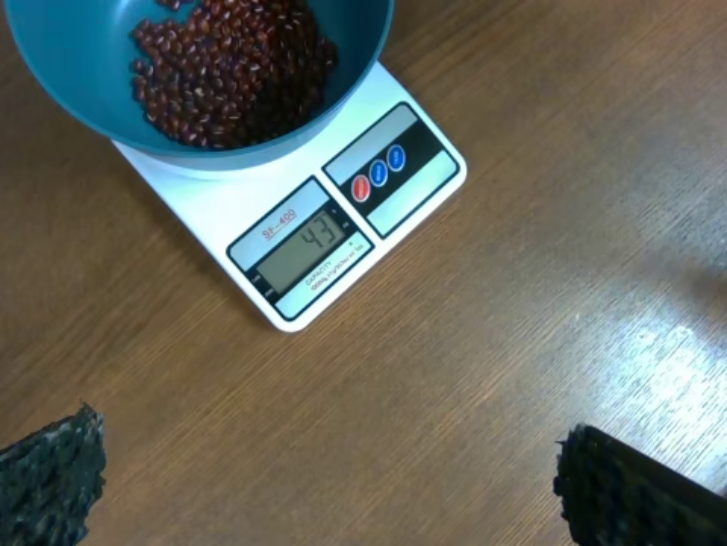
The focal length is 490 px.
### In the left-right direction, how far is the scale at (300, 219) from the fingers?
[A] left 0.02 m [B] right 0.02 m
A

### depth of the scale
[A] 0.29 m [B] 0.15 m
A

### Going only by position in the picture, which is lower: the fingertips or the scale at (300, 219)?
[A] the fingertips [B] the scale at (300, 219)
A

